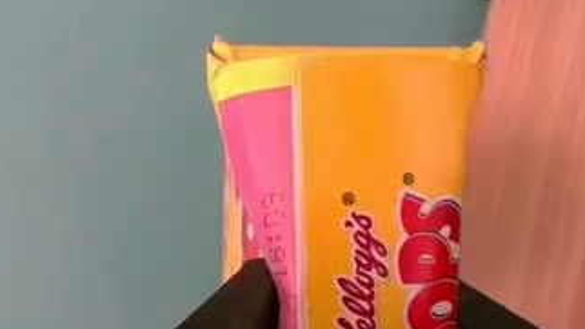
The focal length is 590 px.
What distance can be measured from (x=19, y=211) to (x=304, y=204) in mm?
251

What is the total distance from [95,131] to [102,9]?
0.055 metres

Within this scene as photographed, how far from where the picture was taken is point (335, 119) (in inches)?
3.23

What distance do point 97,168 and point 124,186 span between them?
0.051 feet

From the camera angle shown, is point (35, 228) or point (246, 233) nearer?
point (246, 233)

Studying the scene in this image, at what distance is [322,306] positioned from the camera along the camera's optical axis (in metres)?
0.080

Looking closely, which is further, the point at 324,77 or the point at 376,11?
the point at 376,11

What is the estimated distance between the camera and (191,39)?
26.4 cm

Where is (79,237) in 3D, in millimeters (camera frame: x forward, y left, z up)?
(290, 105, -36)

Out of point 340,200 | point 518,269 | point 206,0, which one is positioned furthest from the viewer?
point 206,0

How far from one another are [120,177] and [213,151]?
4.8 centimetres

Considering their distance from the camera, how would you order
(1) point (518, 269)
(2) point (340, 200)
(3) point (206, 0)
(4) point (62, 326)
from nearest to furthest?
(2) point (340, 200) → (1) point (518, 269) → (3) point (206, 0) → (4) point (62, 326)

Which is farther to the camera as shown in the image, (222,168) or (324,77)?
(222,168)

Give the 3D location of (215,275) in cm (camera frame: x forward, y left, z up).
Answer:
(28.4, 3.7, -5.4)

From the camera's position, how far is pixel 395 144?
0.081 m

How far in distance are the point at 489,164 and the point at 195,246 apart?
0.142 meters

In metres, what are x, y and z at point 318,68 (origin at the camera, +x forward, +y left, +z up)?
(0.083, -0.004, 0.013)

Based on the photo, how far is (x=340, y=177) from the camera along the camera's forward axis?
3.21 inches

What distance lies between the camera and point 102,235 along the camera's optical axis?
0.289 metres

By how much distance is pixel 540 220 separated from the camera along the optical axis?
219mm

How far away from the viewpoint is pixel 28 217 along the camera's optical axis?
0.292 m

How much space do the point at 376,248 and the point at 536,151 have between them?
6.12 inches

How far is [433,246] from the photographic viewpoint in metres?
0.080
